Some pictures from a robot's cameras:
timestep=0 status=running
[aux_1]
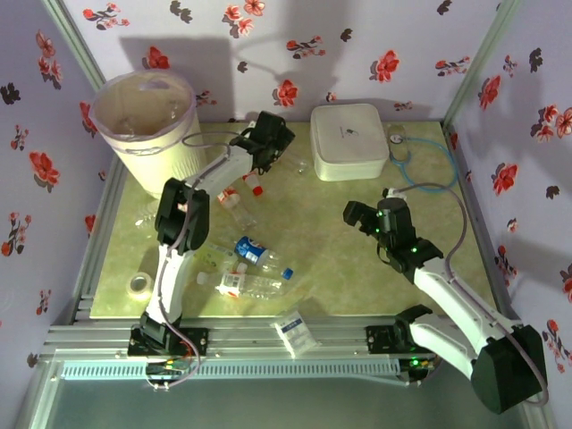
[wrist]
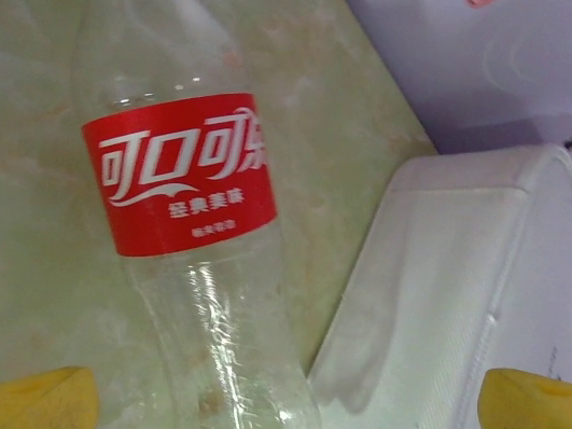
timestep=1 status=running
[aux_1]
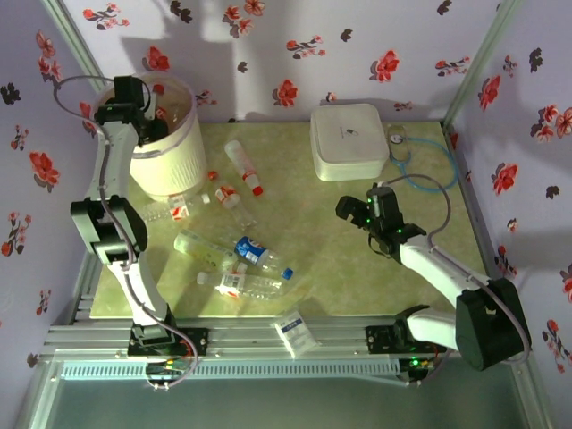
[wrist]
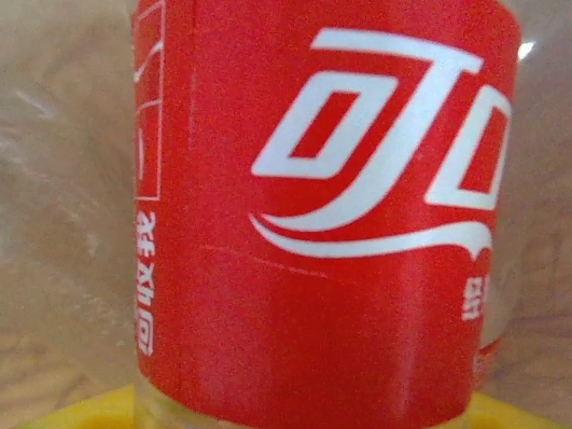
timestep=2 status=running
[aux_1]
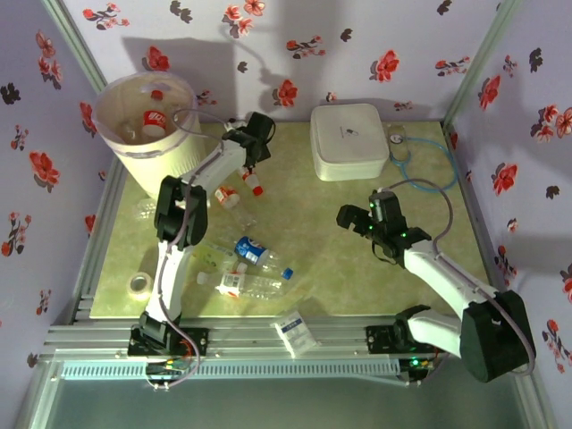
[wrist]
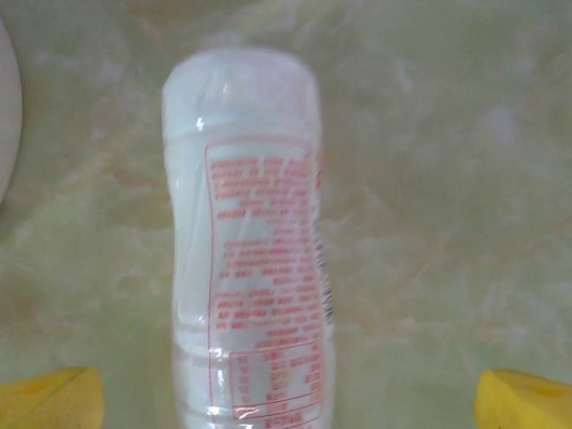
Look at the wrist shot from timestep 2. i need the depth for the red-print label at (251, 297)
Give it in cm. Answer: 12.1
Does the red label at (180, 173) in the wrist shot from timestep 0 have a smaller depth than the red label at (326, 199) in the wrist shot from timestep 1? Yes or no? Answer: No.
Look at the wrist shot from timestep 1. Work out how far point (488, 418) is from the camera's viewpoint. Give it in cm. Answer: 7.3
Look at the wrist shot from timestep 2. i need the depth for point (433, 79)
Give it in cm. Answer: 20.5
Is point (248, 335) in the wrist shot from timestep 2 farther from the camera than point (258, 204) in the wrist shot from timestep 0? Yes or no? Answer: No.
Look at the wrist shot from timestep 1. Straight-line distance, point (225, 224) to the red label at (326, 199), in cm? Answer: 1.4
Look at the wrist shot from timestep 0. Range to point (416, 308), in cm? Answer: 21.8
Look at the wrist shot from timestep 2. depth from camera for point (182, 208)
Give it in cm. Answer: 13.3
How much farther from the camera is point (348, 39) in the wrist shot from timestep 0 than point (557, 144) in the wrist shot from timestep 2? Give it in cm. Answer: 6.1
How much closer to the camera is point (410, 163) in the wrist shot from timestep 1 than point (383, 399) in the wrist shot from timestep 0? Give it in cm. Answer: 14.7
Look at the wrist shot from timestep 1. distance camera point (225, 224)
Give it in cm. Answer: 5.6
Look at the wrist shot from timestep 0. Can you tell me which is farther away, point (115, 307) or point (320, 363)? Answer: point (320, 363)
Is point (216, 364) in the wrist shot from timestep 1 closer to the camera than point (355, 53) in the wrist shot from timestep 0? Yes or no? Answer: Yes.
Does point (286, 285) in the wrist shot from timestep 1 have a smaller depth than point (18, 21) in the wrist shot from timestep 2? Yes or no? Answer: Yes.
